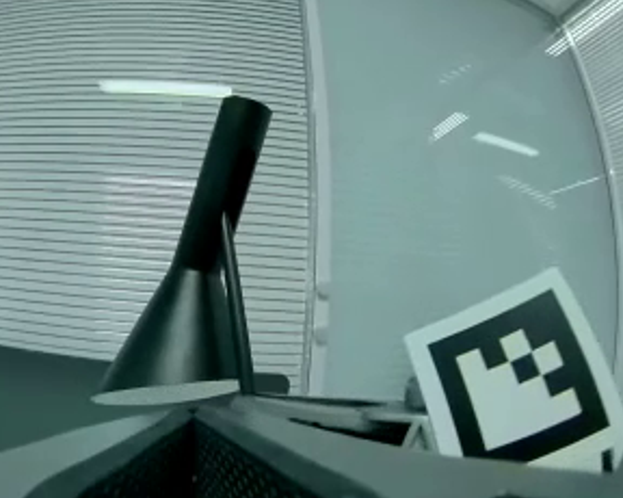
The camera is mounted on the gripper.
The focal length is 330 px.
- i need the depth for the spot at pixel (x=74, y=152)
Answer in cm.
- Approximately 55.4cm.
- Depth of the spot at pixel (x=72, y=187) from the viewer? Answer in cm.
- Approximately 54.5cm.
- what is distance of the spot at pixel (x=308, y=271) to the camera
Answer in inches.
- Approximately 28.0in.
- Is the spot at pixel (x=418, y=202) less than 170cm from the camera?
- Yes.
